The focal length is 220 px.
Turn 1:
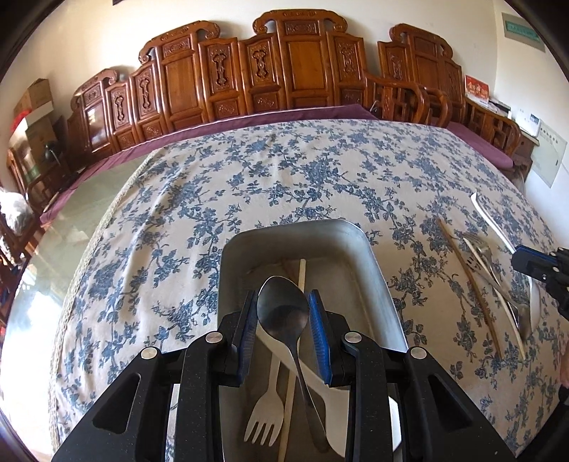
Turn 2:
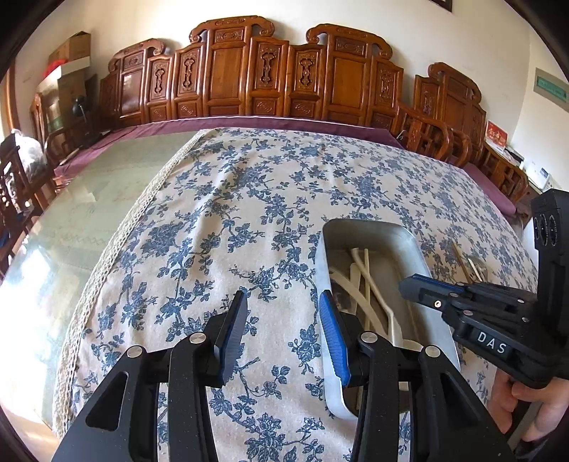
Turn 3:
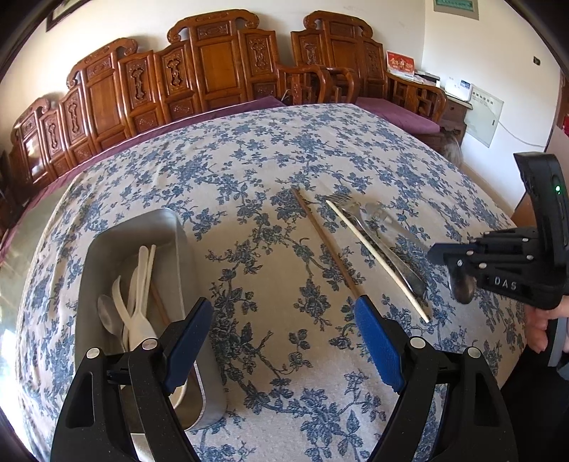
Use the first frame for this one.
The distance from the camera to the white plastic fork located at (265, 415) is 12.6 cm.
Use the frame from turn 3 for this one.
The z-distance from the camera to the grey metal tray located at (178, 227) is 19.3 cm.
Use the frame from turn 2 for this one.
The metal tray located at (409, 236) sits 24.3 cm from the camera.
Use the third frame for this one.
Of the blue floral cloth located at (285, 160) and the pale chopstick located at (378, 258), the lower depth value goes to the pale chopstick.
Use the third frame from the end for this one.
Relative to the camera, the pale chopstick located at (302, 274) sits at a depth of 20.8 cm.
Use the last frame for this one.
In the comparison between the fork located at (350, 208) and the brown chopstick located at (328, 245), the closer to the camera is the brown chopstick.
